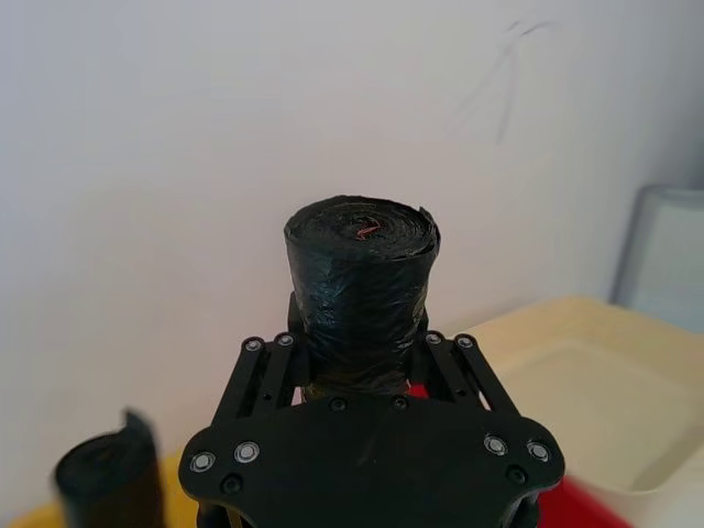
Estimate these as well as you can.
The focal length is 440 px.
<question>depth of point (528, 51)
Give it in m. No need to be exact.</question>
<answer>I'd estimate 0.53 m.</answer>
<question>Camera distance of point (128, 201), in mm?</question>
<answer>About 340 mm from the camera.</answer>
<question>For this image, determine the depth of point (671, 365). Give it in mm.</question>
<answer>I'd say 566 mm.</answer>
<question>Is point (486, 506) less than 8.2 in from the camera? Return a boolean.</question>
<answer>true</answer>
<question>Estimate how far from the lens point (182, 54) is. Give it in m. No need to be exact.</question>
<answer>About 0.33 m.</answer>
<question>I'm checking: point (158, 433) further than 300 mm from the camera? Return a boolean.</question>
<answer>true</answer>
